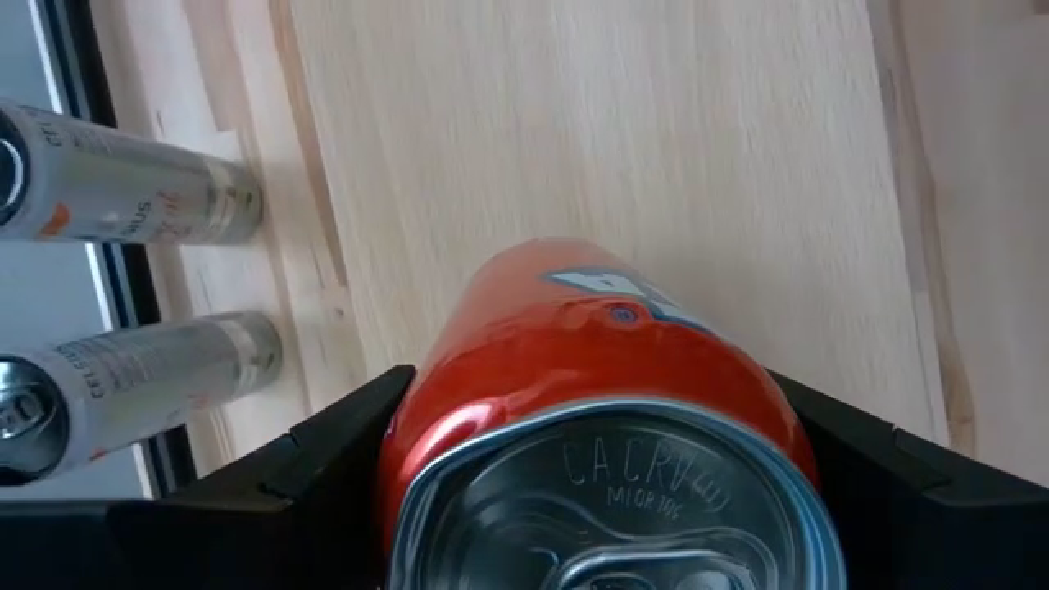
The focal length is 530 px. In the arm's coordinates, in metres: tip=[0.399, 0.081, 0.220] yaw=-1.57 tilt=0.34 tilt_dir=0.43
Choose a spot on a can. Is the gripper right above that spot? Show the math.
Can: pixel (95, 392)
Where the gripper would land: (577, 391)
Error right in the image: about -0.206 m
Error up in the image: about -0.024 m
Image right, in the arm's axes = (cos(yaw), sin(yaw)) = (cos(-1.57), sin(-1.57)) = (0.001, -1.000)
Image up, in the arm's axes = (-sin(yaw), cos(yaw)) = (1.000, 0.001)
Move = error right * image right + error up * image up = -0.206 * (0.001, -1.000) + (-0.024) * (1.000, 0.001) = (-0.024, 0.206) m
Goal = tip + move = (0.399, 0.081) + (-0.024, 0.206) = (0.375, 0.287) m
Length of the move = sqrt((-0.024)^2 + 0.206^2) = 0.207 m
Lined up (within 0.02 m)? 0.207 >= 0.02, so no
